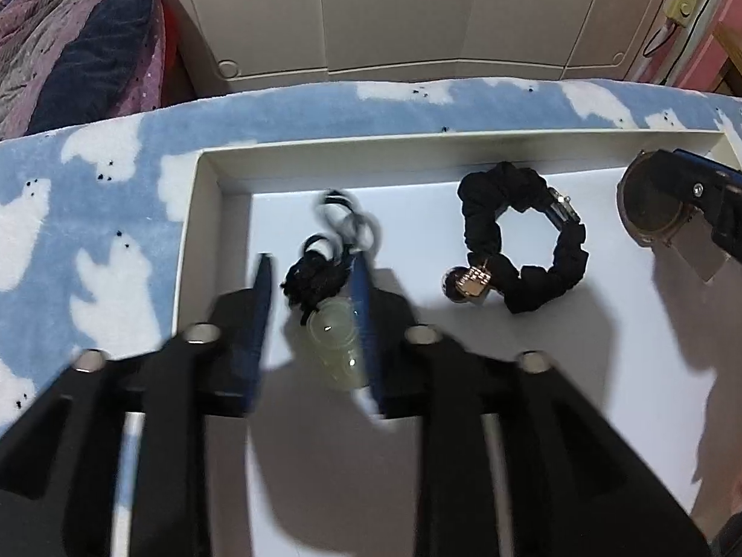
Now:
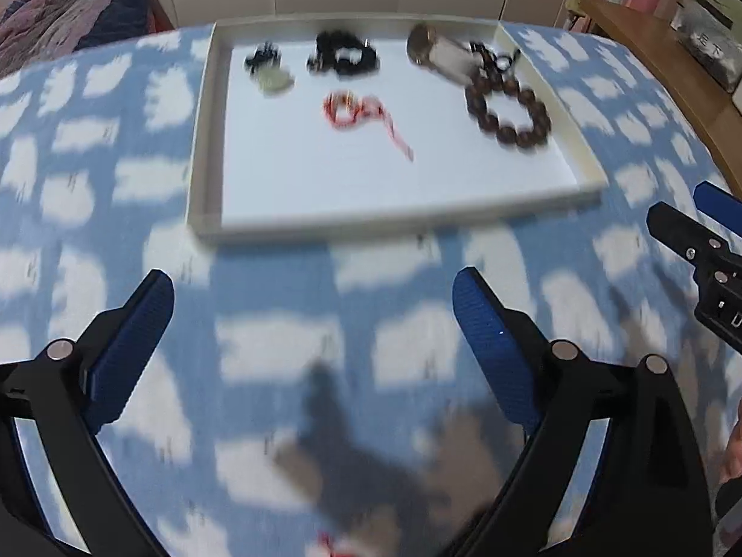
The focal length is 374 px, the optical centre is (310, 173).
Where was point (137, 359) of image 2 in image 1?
on the gripper
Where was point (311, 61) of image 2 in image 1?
[457, 284]
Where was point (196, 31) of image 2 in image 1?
[174, 120]
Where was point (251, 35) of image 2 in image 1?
[297, 170]
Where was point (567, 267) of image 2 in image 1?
out of view
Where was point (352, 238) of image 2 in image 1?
out of view
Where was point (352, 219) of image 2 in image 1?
out of view
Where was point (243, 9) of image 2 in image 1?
out of view
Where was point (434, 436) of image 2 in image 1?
out of view
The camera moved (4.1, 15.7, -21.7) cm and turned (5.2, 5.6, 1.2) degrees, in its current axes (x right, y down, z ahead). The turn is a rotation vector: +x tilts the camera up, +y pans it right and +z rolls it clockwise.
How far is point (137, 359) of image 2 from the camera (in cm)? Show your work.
Same point in image 1: it moves with the camera, so can't triangulate
Depth by eye ≈ 8.0 cm
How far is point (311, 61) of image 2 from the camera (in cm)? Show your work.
Same point in image 1: (457, 284)
Lens distortion: too large to triangulate
Depth by eye ≈ 34.3 cm
